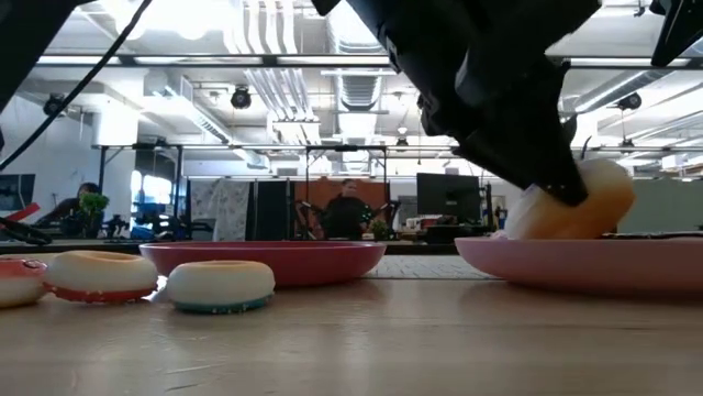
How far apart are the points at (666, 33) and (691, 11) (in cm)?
5.3
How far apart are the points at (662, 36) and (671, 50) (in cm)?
1.4
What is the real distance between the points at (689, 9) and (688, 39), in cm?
2.1
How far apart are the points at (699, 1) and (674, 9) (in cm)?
6.2
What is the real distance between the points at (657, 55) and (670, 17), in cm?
3.5
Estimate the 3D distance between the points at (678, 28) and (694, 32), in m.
0.011
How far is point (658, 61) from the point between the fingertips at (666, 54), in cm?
2.0
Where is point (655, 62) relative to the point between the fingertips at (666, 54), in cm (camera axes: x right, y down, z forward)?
0.7, -0.1, 1.9
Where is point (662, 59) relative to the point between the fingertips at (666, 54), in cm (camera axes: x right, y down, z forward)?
1.2, -0.2, 1.7
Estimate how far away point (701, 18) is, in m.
0.264
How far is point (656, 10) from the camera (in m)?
0.368
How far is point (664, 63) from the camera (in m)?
0.313
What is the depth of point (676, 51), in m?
0.309
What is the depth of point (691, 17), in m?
0.267
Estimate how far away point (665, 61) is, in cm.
31.3
